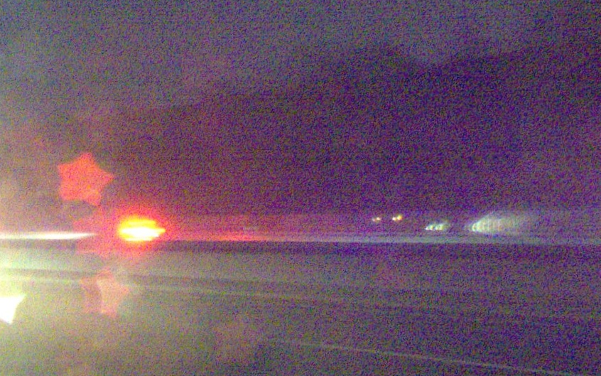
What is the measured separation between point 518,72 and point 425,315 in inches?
1485

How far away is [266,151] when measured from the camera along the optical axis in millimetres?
50377

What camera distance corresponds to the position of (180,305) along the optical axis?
13.9 m

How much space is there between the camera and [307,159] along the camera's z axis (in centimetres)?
4707

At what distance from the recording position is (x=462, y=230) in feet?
125

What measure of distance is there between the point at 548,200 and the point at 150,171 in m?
29.1

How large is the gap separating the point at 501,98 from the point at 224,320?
40481 mm

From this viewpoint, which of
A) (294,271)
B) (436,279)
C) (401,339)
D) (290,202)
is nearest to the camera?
(401,339)

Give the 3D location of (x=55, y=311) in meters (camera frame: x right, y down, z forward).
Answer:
(-4.45, 2.21, 12.36)

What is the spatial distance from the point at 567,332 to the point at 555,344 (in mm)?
1340

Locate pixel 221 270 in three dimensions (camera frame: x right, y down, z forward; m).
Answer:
(-1.83, 1.84, 16.27)

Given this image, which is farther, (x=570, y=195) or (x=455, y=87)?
(x=455, y=87)

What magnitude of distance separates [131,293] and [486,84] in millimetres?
36888

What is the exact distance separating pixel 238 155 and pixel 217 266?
122 ft

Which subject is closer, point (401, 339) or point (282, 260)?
point (401, 339)

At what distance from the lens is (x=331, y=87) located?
5440 centimetres

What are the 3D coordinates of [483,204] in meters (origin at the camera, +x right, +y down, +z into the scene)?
(9.38, 0.89, 40.77)

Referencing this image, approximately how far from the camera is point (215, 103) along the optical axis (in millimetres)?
60334

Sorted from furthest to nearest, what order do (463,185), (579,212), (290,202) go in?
(290,202), (463,185), (579,212)

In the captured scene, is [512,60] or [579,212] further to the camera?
[512,60]

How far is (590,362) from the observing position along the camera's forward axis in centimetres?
851

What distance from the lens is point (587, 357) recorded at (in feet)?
29.1

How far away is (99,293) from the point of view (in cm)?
1642
